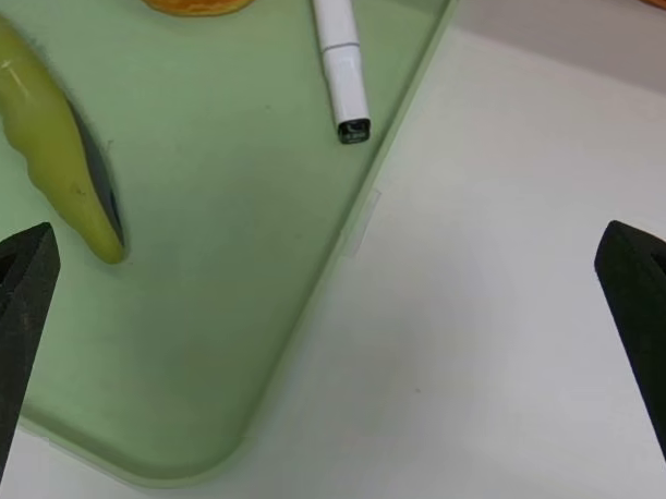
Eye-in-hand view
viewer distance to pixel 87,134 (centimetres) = 27.4
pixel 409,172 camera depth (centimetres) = 28.8
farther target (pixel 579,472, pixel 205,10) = pixel 205,10
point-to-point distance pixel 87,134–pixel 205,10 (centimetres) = 7.9
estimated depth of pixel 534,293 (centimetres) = 27.1
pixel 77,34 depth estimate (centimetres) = 30.9
